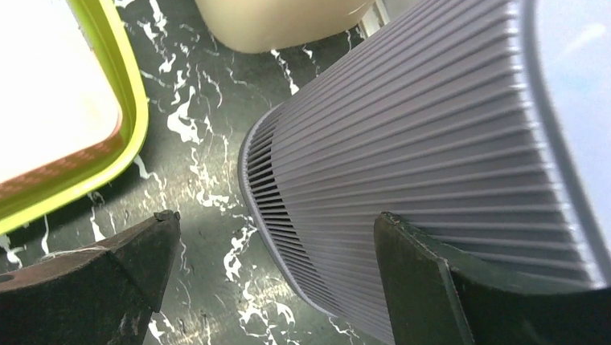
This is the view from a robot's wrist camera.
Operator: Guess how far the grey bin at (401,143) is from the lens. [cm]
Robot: 12.9
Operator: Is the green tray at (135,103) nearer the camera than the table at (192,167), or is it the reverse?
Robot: green tray
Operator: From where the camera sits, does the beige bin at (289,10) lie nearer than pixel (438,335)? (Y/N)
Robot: N
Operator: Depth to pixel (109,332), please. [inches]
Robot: 3.5
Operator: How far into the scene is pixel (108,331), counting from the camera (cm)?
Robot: 8.9
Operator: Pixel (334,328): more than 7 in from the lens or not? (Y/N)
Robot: Y
